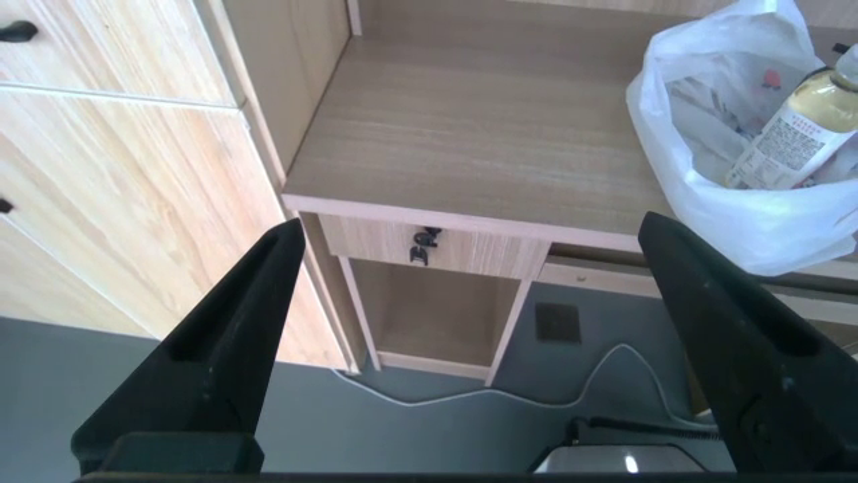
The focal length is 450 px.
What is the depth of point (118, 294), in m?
0.817
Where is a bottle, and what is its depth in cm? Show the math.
Pixel: (811, 126)
Edges: (783, 106), (831, 154)
Span in pixels = √((831 − 783)² + (154 − 106)²) = 68 px
Physical span ≈ 5.9 cm
Depth = focal length × physical span / span in pixels = 450 × 5.9 / 68 = 39.0 cm
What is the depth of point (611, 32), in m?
0.683
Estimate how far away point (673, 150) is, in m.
0.421
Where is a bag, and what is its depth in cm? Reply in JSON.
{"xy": [728, 62], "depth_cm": 56.2}
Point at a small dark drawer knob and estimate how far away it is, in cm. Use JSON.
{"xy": [418, 255], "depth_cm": 54.5}
